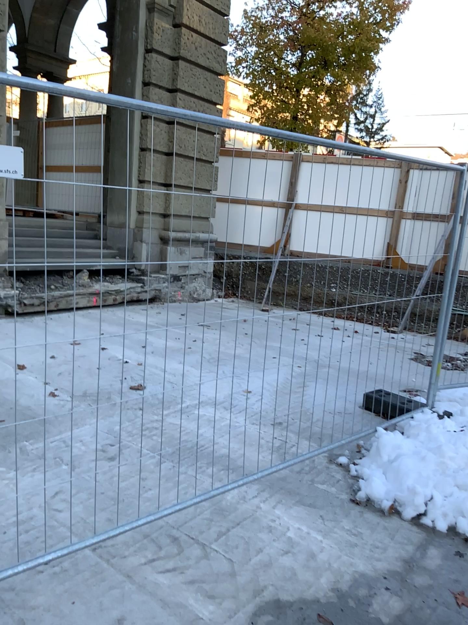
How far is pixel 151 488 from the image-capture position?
2980mm

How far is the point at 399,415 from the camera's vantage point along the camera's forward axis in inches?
163

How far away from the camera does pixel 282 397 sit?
441cm

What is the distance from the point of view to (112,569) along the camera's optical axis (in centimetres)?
230

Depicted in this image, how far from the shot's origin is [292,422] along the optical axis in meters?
3.98

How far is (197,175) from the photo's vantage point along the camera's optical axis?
224 cm

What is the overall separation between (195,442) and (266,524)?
1003mm

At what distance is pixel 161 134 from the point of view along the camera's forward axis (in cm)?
207

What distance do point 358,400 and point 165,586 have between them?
2625mm

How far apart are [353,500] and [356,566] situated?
1.89ft

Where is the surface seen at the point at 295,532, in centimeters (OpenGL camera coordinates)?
(31, -114, -263)

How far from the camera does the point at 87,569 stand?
2277 millimetres

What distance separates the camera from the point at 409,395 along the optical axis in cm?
440

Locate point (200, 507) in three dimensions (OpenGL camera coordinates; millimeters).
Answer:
(-178, -1082, -2791)

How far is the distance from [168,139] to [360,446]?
247 cm

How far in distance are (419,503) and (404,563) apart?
0.48 metres

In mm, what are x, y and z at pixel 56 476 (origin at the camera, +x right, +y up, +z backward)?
(-950, -913, -2795)
